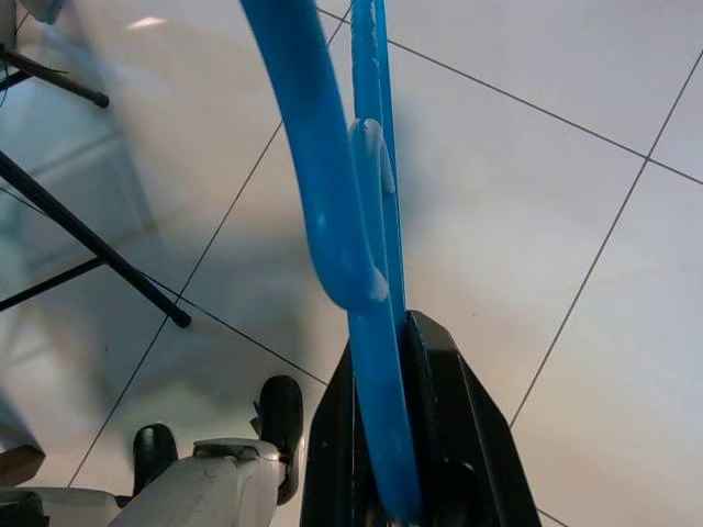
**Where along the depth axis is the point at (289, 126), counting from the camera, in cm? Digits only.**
5.5

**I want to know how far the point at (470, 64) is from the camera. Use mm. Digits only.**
746

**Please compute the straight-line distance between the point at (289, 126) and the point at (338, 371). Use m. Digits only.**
0.047

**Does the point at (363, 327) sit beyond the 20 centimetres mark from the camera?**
no

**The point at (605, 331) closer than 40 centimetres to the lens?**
no

